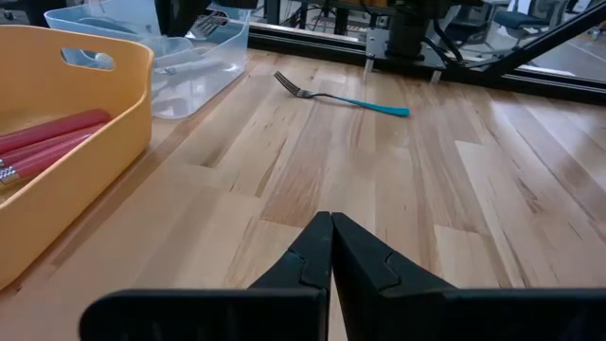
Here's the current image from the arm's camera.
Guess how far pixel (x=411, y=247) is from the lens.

211 mm

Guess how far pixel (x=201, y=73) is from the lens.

321 mm

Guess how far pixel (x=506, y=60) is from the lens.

469 mm

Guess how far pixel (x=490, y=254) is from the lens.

213 mm

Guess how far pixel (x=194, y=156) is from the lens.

266 mm

